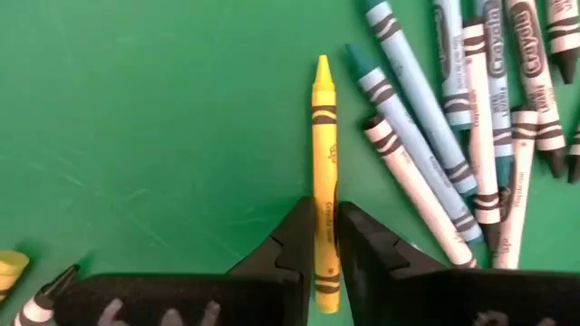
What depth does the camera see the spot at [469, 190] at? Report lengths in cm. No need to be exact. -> Approximately 11 cm
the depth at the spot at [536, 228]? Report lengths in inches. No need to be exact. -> Approximately 5 in
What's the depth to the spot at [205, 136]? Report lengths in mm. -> Approximately 101 mm
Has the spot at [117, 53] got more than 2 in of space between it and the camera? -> Yes
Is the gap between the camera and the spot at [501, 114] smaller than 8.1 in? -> Yes
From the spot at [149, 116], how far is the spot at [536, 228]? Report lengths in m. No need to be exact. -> Approximately 0.16 m
